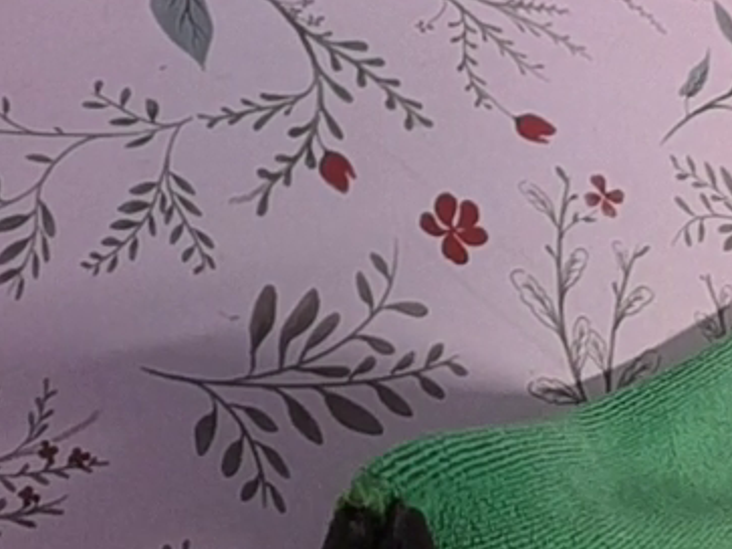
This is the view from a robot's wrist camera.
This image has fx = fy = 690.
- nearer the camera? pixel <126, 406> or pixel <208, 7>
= pixel <126, 406>
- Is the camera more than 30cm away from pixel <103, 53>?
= no
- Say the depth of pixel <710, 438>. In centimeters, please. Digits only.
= 15.3
